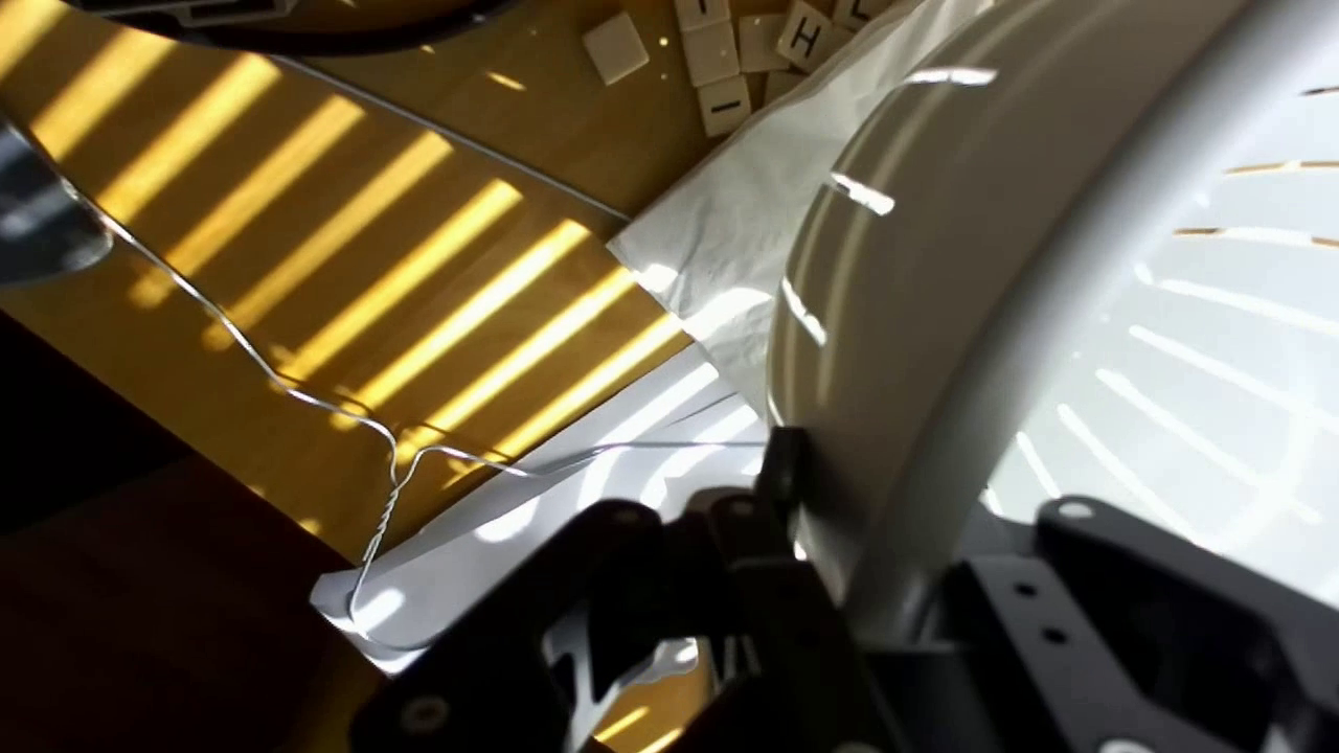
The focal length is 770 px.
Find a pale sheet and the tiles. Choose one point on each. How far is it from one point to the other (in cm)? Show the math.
Pale sheet: pixel (471, 565), depth ≈ 36.2 cm
Tiles: pixel (724, 108), depth ≈ 28.6 cm
Difference in the image plane ≈ 22.1 cm
Depth difference = 36.2 - 28.6 = 7.6 cm
Total distance = √(difference in the image plane² + depth difference²) = √(22.1² + 7.6²) = 23.4 cm
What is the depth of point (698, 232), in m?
0.304
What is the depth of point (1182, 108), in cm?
8.1
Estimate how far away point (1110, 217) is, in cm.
8.5
